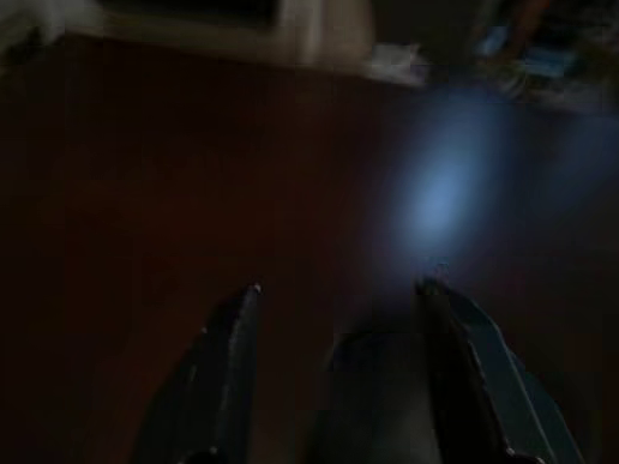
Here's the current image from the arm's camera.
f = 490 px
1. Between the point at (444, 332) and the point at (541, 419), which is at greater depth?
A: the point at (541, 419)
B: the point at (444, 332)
B
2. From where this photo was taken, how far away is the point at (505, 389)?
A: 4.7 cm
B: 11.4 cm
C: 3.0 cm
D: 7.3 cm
D
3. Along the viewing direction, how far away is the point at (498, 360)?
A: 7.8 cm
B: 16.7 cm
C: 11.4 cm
A
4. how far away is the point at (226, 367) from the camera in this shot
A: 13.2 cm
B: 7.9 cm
B
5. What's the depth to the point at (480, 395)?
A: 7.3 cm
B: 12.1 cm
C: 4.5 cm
A
